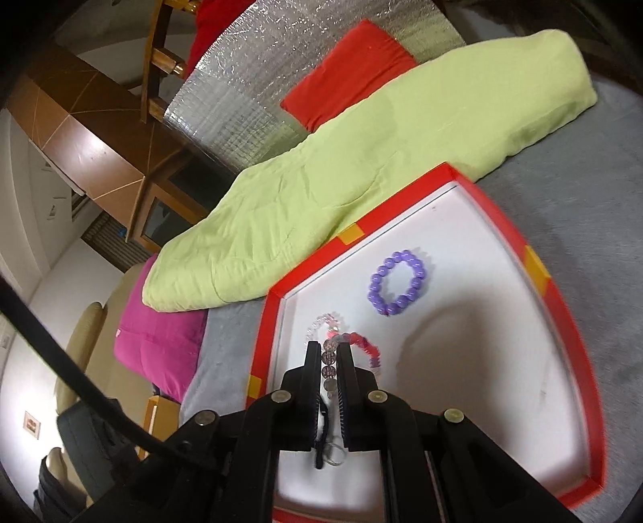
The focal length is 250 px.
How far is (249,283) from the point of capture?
350 mm

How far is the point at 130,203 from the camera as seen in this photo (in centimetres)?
75.2

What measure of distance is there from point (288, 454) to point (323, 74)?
827 millimetres

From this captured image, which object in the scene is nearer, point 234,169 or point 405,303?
point 405,303

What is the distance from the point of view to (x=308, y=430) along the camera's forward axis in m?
0.069

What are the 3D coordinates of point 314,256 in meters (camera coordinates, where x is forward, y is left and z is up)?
(0.284, 0.012, 0.032)

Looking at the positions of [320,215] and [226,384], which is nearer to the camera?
[320,215]

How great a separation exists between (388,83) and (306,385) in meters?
0.388

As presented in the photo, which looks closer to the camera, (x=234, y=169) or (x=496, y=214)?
(x=496, y=214)

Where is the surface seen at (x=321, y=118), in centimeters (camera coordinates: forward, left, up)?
(62.3, 1.3, 49.3)

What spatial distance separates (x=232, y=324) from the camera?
1.397ft

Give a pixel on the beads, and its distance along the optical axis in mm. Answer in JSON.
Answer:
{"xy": [328, 360], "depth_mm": 124}

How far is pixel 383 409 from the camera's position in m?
0.072

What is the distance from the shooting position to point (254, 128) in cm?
73.4

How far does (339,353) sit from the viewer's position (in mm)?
115

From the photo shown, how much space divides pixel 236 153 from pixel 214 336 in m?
0.717

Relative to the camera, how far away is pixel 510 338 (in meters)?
0.113

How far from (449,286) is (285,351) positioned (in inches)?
7.37

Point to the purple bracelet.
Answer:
[398, 288]
